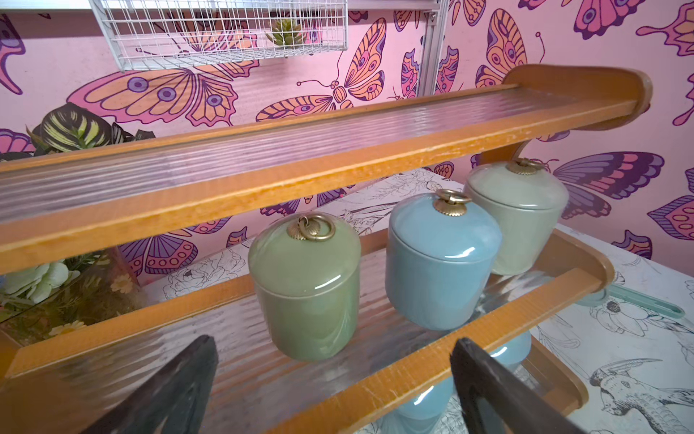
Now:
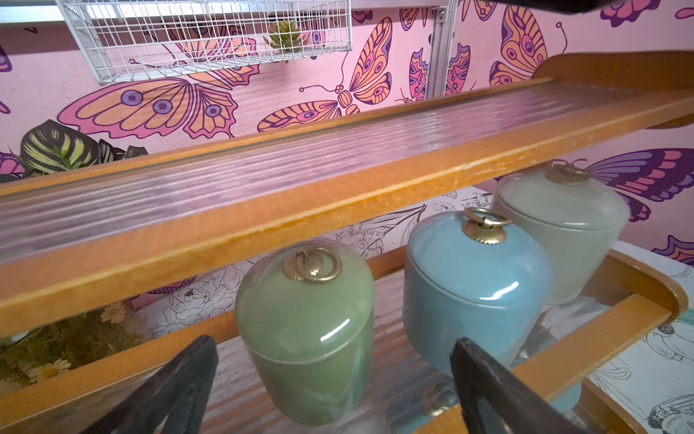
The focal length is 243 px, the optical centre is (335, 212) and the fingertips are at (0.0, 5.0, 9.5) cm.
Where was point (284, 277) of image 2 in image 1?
[289, 237]
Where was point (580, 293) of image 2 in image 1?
[532, 266]
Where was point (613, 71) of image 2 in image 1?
[564, 81]
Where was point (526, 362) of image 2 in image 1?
[482, 317]
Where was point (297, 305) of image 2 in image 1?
[299, 257]
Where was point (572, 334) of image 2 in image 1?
[521, 297]
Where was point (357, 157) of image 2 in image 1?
[348, 142]
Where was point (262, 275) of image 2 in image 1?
[271, 237]
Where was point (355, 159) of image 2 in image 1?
[347, 143]
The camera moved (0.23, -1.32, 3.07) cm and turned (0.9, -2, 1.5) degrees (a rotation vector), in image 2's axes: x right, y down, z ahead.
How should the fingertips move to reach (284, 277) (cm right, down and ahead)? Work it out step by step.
Same point in image 1: (289, 237)
Lens distortion: small
With the camera's turn undone = (289, 237) rotated by (-0.9, 2, -1.5) degrees = (298, 242)
Parallax in y = 242 - 277 = -35 px
Pixels from centre = 242 - 212 = 30 px
Depth = (focal length * move down - pixels from centre * move ahead) / parallax = (243 * (-1.32) - 30 * 3.07) / (-35) = (-320.76 - 92.1) / (-35) = -412.86 / (-35) = 11.8 cm
Right of the camera ~ -2.5 cm
Down from the camera ~ 2.9 cm
From the fingertips = (right, down, depth) - fingertips = (-2.5, 2.9, 11.8) - (0.0, 5.0, 9.5) = (-2.5, -2.1, 2.3) cm
If I closed now, would that point be between the fingertips? no
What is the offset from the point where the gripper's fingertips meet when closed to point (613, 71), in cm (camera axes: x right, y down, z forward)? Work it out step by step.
Same point in image 1: (564, 81)
Lens distortion: small
With the camera's turn undone = (564, 81) rotated by (-0.9, 2, -1.5) degrees = (575, 75)
Parallax in x = 575 - 613 = -38 px
Pixels from centre = 575 - 335 = 240 px
Depth = (focal length * move right - pixels from centre * move ahead) / parallax = (243 * 0.23 - 240 * 3.07) / (-38) = (55.89 - 736.8) / (-38) = -680.91 / (-38) = 17.9 cm
Right of the camera ~ 20.6 cm
Down from the camera ~ -9.8 cm
From the fingertips = (right, down, depth) - fingertips = (20.6, -9.8, 17.9) - (0.0, 5.0, 9.5) = (20.6, -14.8, 8.4) cm
If I closed now, would that point be between the fingertips? no
